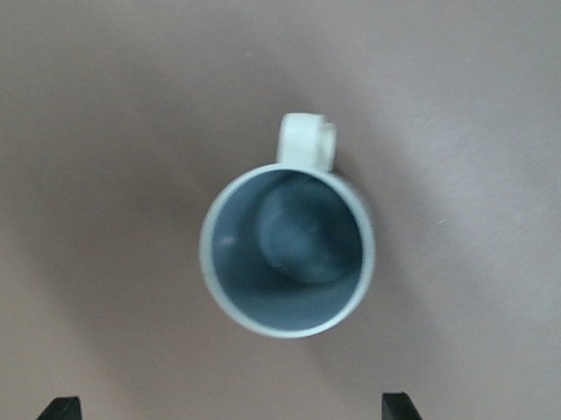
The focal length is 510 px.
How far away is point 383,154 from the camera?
0.321m

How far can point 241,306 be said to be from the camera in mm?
257

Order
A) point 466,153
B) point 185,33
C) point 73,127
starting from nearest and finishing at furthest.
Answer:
1. point 466,153
2. point 185,33
3. point 73,127

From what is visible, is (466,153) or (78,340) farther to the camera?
(78,340)

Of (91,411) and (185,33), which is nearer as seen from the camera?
(185,33)

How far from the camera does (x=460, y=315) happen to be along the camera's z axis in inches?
12.61

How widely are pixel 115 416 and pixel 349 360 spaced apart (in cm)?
18.4

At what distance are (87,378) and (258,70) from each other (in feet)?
0.852

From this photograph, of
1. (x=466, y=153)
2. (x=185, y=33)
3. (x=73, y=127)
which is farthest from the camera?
(x=73, y=127)

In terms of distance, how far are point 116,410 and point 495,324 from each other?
0.903ft

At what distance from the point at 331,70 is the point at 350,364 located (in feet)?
0.627

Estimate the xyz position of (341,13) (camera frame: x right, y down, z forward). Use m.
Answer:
(0.038, -0.122, 0.319)

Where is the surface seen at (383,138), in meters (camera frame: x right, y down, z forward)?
(0.064, -0.044, 0.321)

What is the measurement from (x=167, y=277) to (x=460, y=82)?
9.07 inches

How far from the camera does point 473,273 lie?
317 millimetres

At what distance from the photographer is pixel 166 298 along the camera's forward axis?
36.0 centimetres

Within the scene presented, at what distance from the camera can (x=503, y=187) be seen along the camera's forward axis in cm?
30.9

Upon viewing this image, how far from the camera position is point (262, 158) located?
1.107 ft

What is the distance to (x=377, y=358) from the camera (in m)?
0.333

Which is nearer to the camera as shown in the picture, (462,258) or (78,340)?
(462,258)

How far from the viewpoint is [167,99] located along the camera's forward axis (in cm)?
34.7

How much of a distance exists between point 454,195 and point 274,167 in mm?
123

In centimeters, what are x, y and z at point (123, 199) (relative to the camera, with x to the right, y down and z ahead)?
(-11.2, -0.7, 36.0)
